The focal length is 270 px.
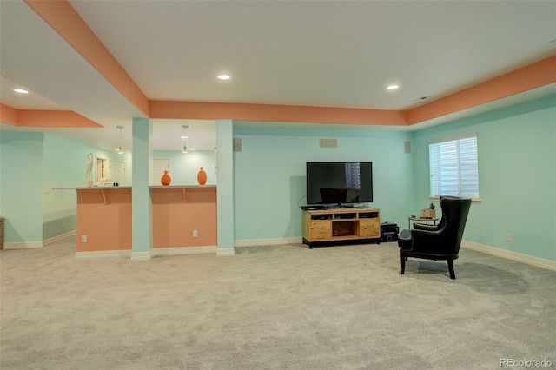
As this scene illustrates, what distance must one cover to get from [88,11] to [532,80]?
4715mm

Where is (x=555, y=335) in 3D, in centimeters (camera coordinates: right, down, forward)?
(209, 113, 206)

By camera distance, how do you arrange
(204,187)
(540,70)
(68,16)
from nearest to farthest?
(68,16) → (540,70) → (204,187)

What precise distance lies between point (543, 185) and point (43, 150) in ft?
27.9

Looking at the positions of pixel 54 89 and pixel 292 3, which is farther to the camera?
pixel 54 89

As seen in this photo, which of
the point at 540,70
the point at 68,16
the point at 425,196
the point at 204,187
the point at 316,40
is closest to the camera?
the point at 68,16

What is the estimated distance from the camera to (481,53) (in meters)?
3.01

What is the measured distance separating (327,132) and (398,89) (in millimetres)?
1782

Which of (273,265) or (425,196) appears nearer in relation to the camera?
(273,265)

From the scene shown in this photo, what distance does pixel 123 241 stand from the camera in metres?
4.71

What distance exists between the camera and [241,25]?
242 centimetres

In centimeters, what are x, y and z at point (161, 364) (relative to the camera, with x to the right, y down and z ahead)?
(-77, 118, 180)

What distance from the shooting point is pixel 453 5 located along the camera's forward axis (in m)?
2.18

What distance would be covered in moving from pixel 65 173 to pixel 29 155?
873mm

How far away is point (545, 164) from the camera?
3707mm

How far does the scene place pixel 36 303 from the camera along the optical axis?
9.11 feet

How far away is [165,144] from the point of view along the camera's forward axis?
25.3 feet

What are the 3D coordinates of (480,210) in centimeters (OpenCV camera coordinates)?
(342, 43, 461)

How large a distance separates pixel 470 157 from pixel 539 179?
1114mm

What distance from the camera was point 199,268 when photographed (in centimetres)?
390

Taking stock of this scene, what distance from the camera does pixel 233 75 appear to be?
349 cm

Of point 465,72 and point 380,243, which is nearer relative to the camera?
point 465,72

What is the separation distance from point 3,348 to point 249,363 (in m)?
1.82
